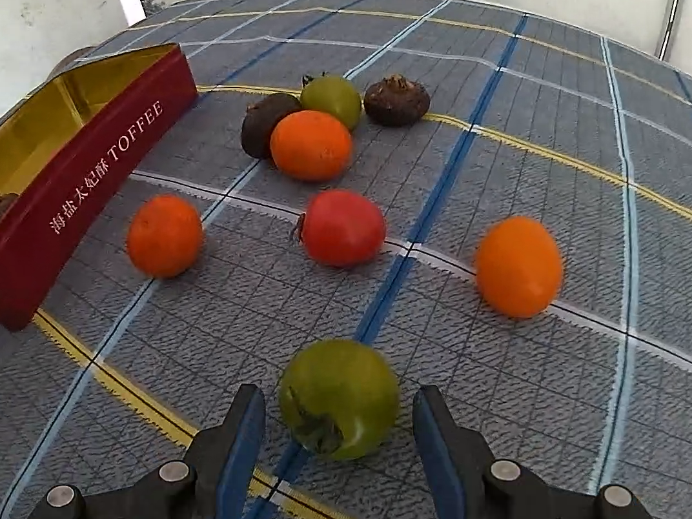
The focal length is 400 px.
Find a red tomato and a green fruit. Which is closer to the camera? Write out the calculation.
Red tomato: at (341, 229), depth ≈ 15.0 cm
Green fruit: at (338, 389), depth ≈ 10.6 cm
Compare the depths: 10.6 < 15.0
Closer to the camera: green fruit
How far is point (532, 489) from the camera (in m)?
0.067
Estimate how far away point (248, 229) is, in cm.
18.7
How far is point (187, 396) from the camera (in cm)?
14.0
